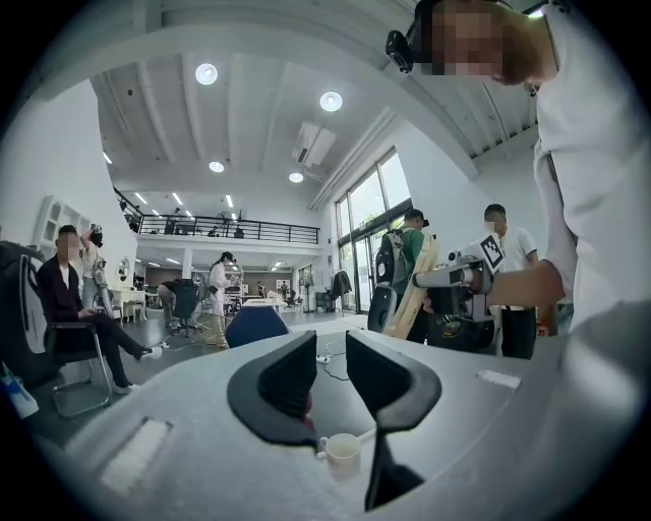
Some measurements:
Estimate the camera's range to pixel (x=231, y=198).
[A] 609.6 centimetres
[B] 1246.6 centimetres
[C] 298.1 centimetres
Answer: [A]
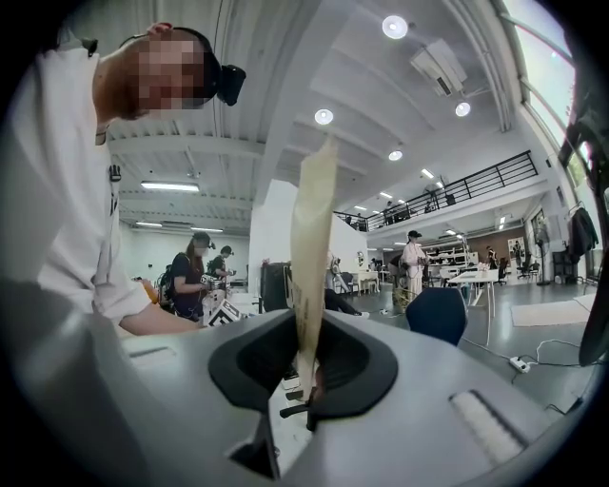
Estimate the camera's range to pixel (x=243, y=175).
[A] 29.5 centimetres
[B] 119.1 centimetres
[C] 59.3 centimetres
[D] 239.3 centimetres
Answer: [D]
